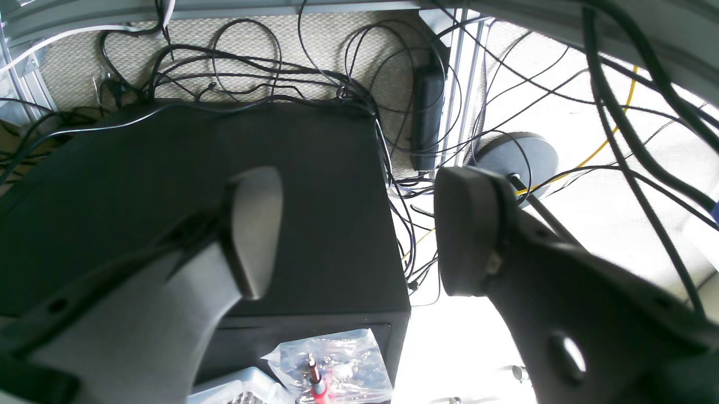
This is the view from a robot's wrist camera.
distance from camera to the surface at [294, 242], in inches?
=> 13.0
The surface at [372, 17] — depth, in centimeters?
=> 55.2
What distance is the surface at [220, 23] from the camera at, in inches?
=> 21.6
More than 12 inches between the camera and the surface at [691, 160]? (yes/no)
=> yes
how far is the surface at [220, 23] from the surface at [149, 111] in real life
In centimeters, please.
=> 21.0
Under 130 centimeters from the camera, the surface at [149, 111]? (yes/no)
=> yes
